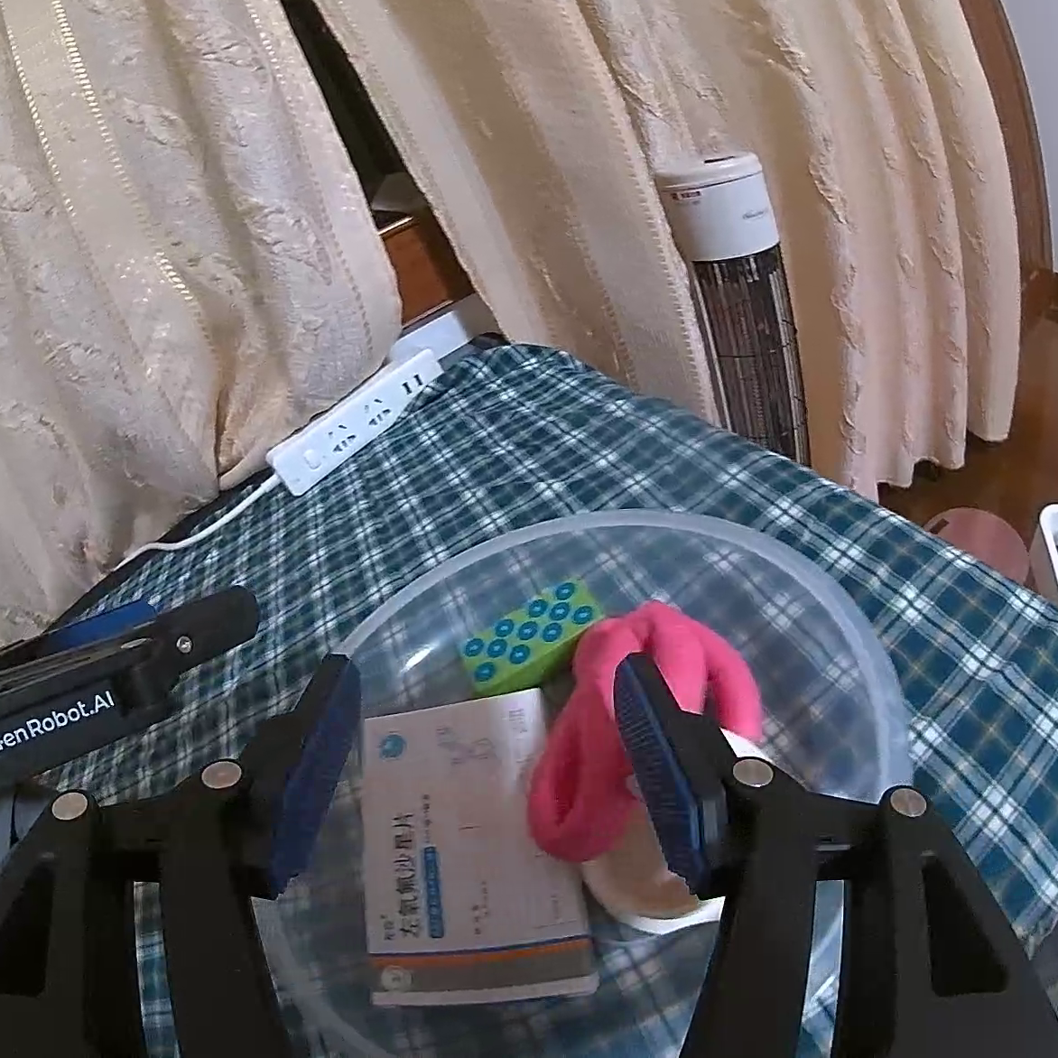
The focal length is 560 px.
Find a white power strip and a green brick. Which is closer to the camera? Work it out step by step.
White power strip: at (334, 436), depth ≈ 49.0 cm
Green brick: at (510, 656), depth ≈ 22.1 cm
Depths: 22.1 < 49.0
Answer: green brick
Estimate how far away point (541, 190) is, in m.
0.477
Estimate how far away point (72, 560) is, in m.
0.536
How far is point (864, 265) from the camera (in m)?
0.665
